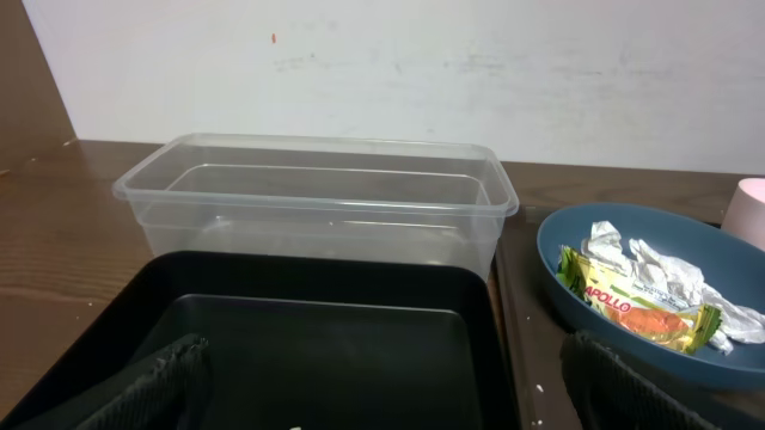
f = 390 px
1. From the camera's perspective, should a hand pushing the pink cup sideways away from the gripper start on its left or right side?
left
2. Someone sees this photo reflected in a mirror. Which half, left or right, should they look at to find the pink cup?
left
